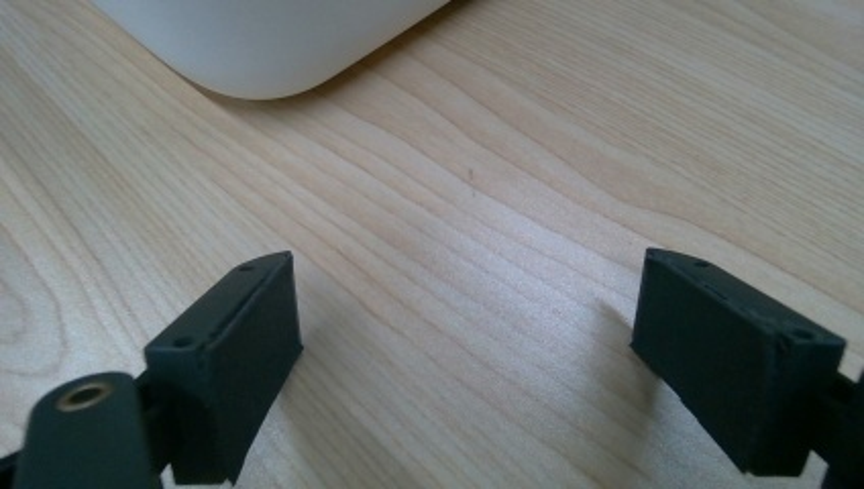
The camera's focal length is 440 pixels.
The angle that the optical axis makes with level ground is 61 deg.
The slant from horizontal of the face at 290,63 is 83 deg.
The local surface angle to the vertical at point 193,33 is 10 deg.
